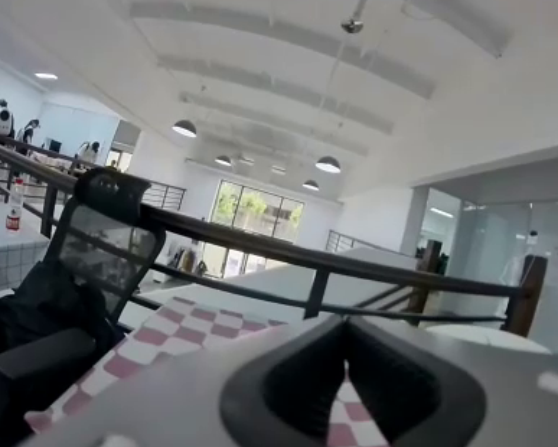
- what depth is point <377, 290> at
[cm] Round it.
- It's 242 centimetres away.
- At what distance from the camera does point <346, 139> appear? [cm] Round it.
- I'd estimate 472 centimetres.
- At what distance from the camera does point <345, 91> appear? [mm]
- Around 3405 millimetres.
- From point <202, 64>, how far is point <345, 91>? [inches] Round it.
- About 113 inches.
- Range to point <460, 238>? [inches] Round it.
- About 134 inches.
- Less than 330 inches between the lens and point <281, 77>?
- yes
